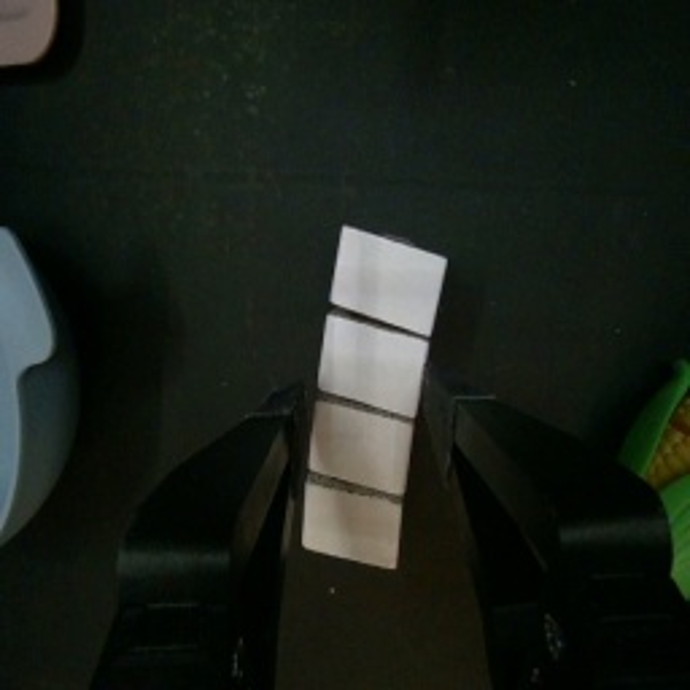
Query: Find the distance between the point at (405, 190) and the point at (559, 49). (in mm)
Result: Somewhere around 71 millimetres.
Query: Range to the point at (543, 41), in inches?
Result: About 6.5 inches from the camera.
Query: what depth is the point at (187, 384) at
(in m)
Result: Maybe 0.207 metres.
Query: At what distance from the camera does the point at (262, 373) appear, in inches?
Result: Around 7.8 inches.
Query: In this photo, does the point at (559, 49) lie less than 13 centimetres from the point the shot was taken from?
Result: no
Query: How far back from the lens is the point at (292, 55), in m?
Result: It's about 0.180 metres away.
